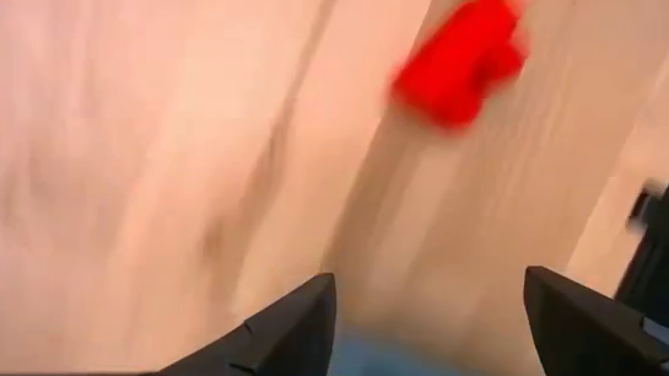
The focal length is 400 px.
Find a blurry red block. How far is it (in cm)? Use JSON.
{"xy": [462, 74], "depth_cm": 18.2}
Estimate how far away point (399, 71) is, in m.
0.199
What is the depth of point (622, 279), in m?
0.263
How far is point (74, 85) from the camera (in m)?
0.168
